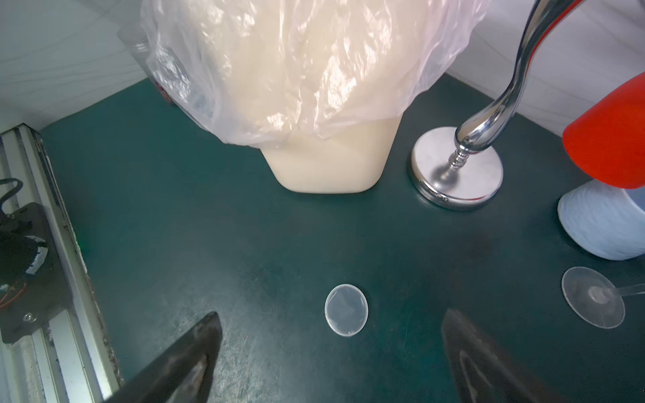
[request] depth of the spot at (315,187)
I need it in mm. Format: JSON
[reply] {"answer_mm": 352}
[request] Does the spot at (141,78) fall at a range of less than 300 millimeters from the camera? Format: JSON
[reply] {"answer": false}
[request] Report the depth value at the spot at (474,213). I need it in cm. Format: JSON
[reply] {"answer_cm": 36}
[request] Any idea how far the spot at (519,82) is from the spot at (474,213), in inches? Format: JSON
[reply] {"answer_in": 7}
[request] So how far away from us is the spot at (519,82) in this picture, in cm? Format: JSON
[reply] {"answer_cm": 25}
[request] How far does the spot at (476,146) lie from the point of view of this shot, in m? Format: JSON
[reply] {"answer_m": 0.31}
